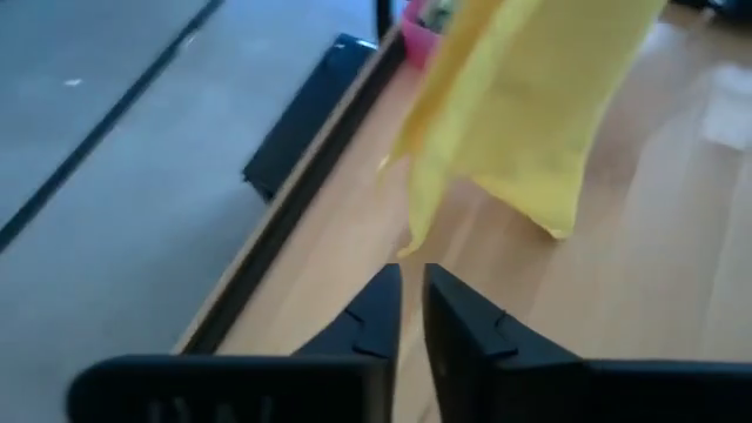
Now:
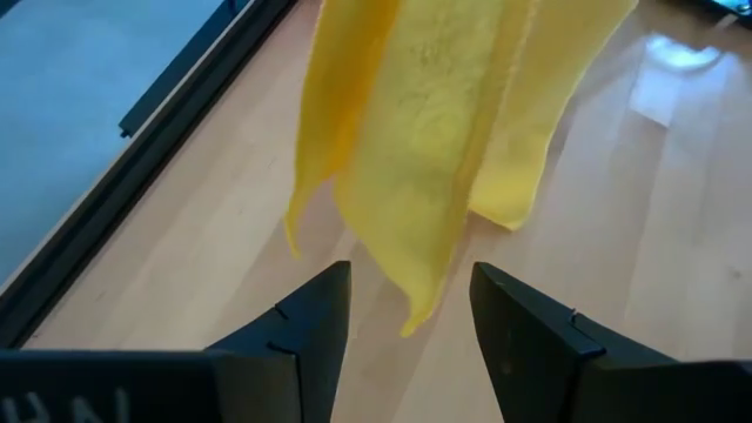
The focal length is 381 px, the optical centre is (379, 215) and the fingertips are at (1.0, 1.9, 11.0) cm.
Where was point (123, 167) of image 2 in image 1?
[277, 219]
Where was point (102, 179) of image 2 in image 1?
[263, 230]
